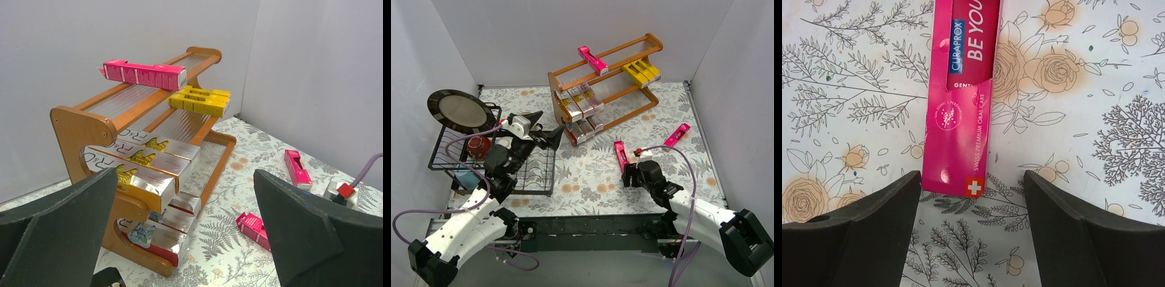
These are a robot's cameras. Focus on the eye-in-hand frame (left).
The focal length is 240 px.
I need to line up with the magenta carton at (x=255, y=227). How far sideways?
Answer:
right: 145 mm
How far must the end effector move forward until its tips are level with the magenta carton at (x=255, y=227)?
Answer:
102 mm
